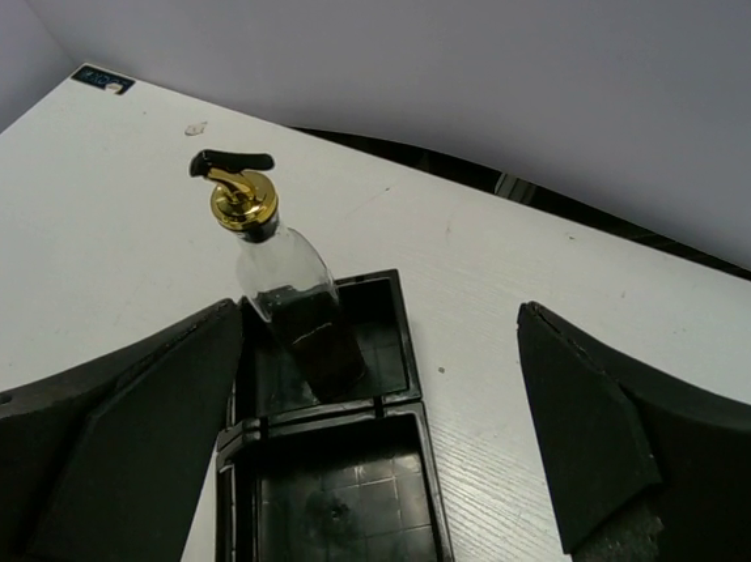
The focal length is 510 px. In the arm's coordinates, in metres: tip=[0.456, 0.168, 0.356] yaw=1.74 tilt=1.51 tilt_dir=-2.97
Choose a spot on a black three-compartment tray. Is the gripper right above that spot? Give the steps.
Black three-compartment tray: at (323, 482)
Spot straight below the gripper: (423, 511)
Gap right in the image ≈ -0.085 m
Gap up in the image ≈ 0.023 m
Image right, in the arm's axes = (cos(yaw), sin(yaw)) = (cos(1.74), sin(1.74)) = (-0.168, 0.986)
Image up, in the arm's axes = (-sin(yaw), cos(yaw)) = (-0.986, -0.168)
Move = gap right · image right + gap up · image up = -0.085 · (-0.168, 0.986) + 0.023 · (-0.986, -0.168) = (-0.008, -0.088) m
Goal = tip + move = (0.456, 0.168) + (-0.008, -0.088) = (0.448, 0.080) m
Length of the move = √((-0.008)² + (-0.088)²) = 0.088 m
Lined up (within 0.02 m)? 0.088 ≥ 0.02, so no
